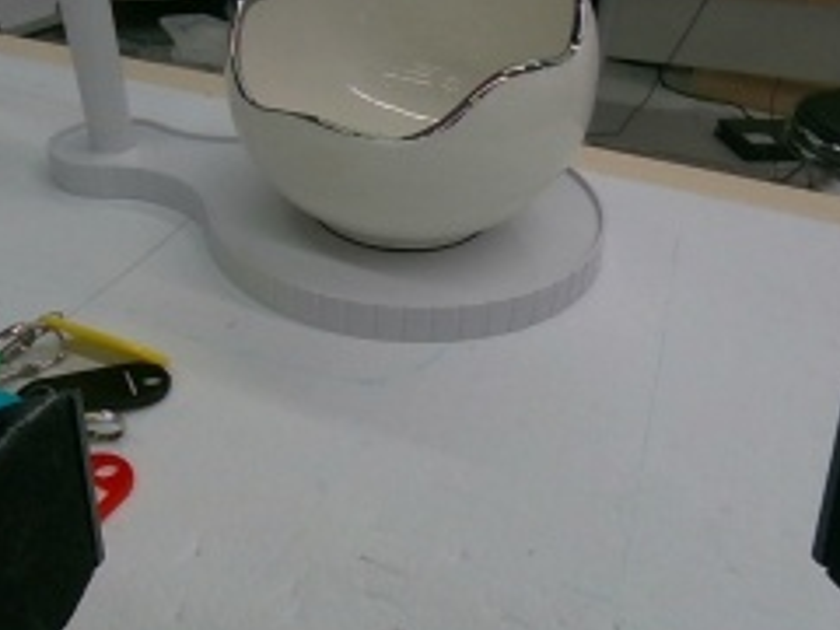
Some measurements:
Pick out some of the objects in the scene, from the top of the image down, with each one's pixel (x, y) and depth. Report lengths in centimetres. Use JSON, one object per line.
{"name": "colorful key tag", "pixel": [92, 344], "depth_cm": 25.1}
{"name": "colorful key tag", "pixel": [113, 386], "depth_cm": 23.9}
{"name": "colorful key tag", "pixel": [113, 477], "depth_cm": 21.3}

